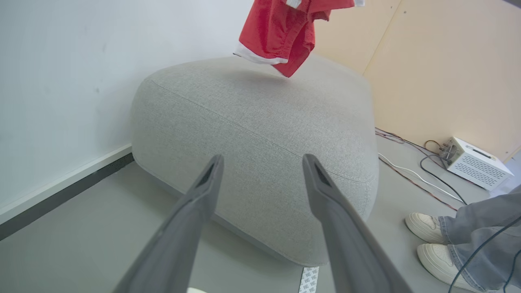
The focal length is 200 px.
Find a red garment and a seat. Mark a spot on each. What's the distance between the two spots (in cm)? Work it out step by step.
Red garment: at (280, 28), depth: about 40.7 cm
Seat: at (252, 122), depth: about 37.5 cm
Difference across the image: about 21.0 cm
Depth difference = 40.7 - 37.5 = 3.2 cm
Distance = sqrt(difference across the image^2 + depth difference^2) = sqrt(21.0^2 + 3.2^2) = 21.2 cm
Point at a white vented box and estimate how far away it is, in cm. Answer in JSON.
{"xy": [476, 162], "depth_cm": 106.3}
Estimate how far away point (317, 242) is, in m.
0.37
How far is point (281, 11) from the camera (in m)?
0.39
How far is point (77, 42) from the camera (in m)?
0.36
